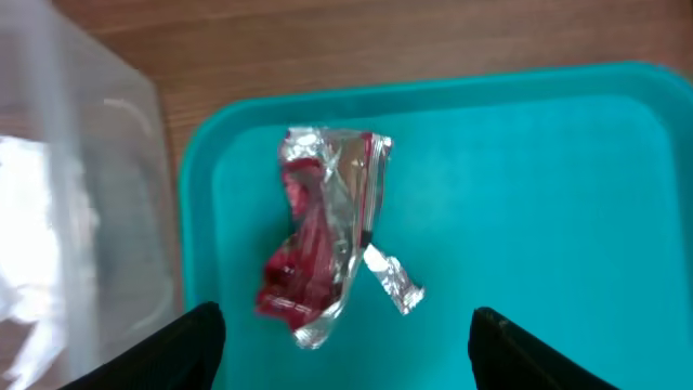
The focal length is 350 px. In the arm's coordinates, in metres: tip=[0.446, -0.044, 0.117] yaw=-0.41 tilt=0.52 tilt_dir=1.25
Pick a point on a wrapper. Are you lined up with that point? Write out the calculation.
Wrapper: at (325, 229)
Going straight down, the gripper lands at: (354, 270)
Offset right in the picture ≈ -0.015 m
Offset up in the picture ≈ 0.022 m
Picture right, in the arm's axes = (cos(yaw), sin(yaw)) = (cos(-0.41), sin(-0.41)) = (0.917, -0.399)
Picture up, in the arm's axes = (-sin(yaw), cos(yaw)) = (0.399, 0.917)
Move = offset right × picture right + offset up × picture up = -0.015 × (0.917, -0.399) + 0.022 × (0.399, 0.917) = (-0.005, 0.026) m
New position = tip + move = (0.446, -0.044) + (-0.005, 0.026) = (0.441, -0.018) m
Length of the move = √((-0.005)² + 0.026²) = 0.026 m
Lined up (within 0.02 m)? 0.026 ≥ 0.02, so no
